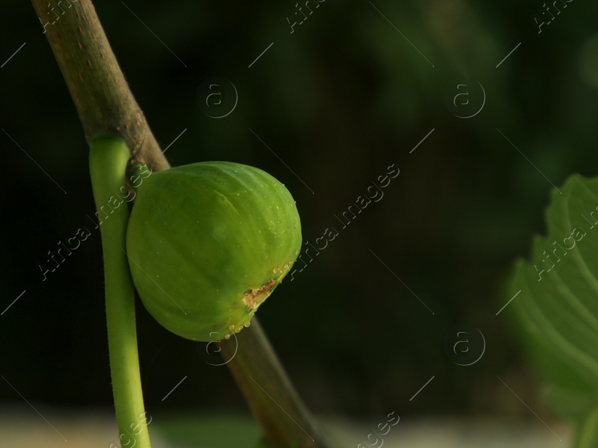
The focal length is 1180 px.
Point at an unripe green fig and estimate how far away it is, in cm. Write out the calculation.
Pixel: (210, 244)
Edges: (162, 326), (259, 169)
Apparent span = √((259 − 162)² + (326 − 169)²) = 185 px
Actual span ≈ 3.5 cm
Distance from the camera = focal length × actual span ÷ apparent span = 1180 × 3.5 ÷ 185 = 22.3 cm
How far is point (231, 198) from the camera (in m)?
0.225
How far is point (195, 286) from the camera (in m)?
0.221
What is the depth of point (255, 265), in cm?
22.9
